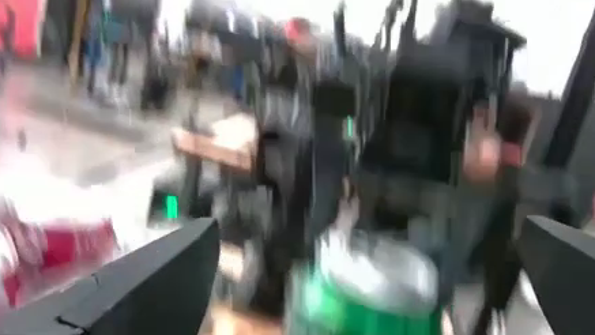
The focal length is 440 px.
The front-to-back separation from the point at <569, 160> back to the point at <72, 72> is four thousand nine hundred seventeen millimetres.
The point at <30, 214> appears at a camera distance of two hundred fifty-one millimetres.
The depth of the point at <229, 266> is eight hundred eighty-one millimetres.
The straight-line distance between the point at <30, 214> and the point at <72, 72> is six thousand twelve millimetres.
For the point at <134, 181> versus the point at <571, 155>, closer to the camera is the point at <571, 155>.
